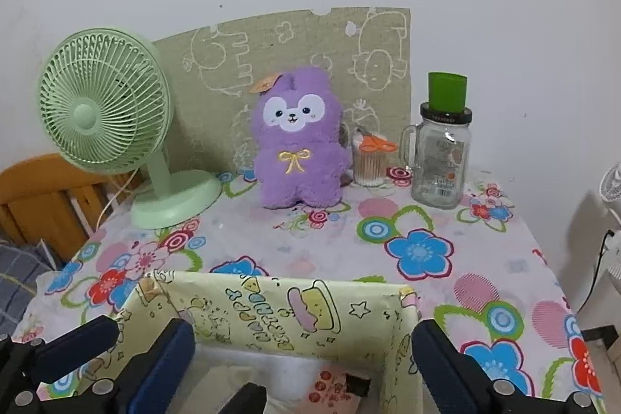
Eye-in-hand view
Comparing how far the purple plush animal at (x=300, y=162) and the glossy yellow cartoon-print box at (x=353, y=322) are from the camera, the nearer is the glossy yellow cartoon-print box.
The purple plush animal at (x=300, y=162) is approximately 12.0 cm in width.
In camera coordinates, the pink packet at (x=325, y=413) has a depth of 19.7 cm.
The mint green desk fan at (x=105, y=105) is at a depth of 29.3 cm.
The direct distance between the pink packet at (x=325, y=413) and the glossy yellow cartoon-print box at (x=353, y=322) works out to 7.1 cm.
